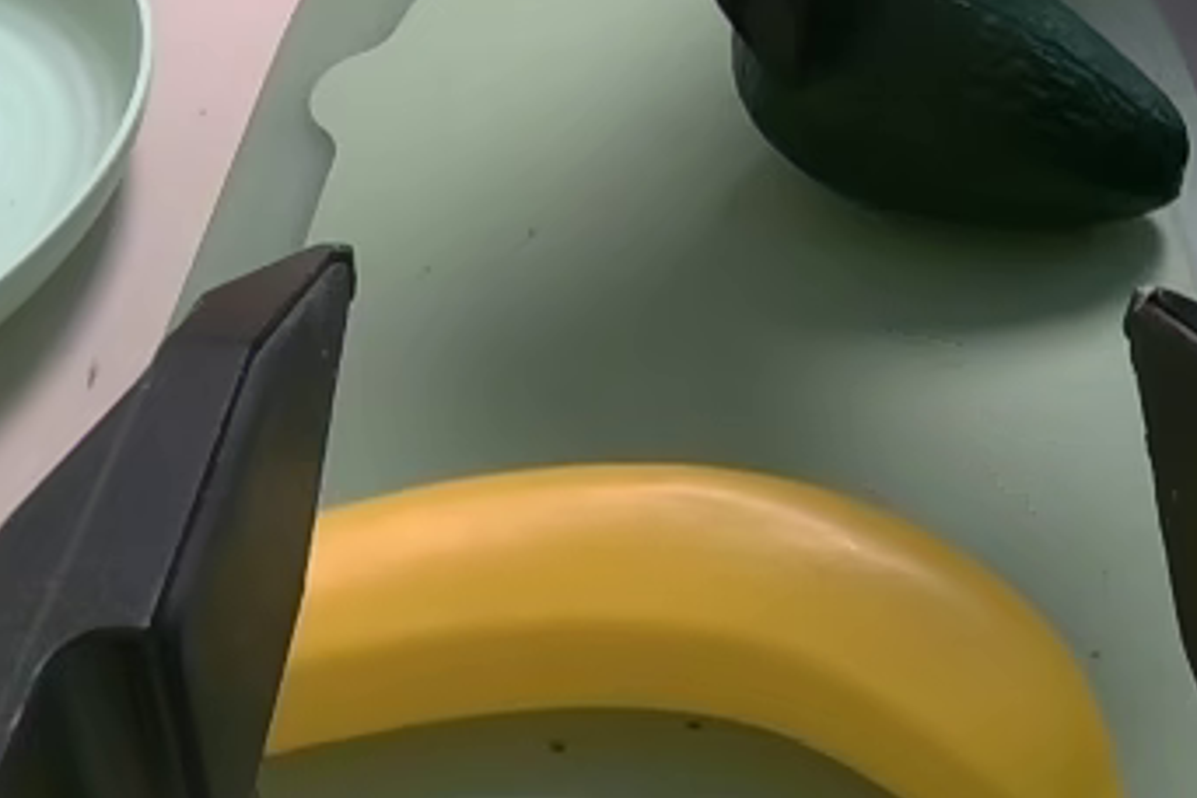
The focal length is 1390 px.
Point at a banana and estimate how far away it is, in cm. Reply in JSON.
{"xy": [691, 589], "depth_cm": 20.3}
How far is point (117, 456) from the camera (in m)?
0.089
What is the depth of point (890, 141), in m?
0.273
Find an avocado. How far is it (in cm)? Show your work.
Pixel: (964, 96)
Opposite edges: (882, 206), (1056, 1)
Apparent size = √((1056 − 882)² + (206 − 1)²) = 269 px
Actual size ≈ 5.3 cm
Distance = focal length × actual size ÷ apparent size = 1390 × 5.3 ÷ 269 = 27.4 cm
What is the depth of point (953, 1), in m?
0.267
